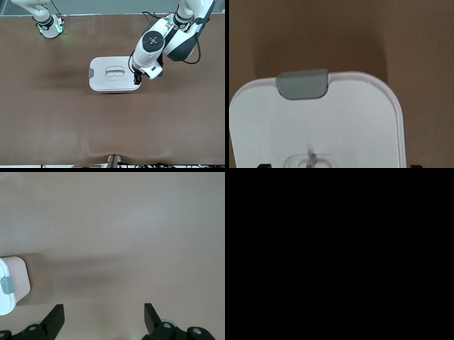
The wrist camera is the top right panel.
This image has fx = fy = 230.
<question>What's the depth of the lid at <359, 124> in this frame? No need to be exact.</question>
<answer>Around 28 centimeters.</answer>
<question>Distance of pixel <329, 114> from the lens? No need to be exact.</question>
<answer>Around 29 centimeters.</answer>
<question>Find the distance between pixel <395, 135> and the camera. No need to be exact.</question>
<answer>Around 28 centimeters.</answer>
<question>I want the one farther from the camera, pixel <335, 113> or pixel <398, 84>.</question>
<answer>Pixel <398, 84>.</answer>
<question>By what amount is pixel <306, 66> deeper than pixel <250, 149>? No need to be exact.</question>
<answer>Around 13 centimeters.</answer>
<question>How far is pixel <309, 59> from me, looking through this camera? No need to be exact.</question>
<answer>Around 44 centimeters.</answer>
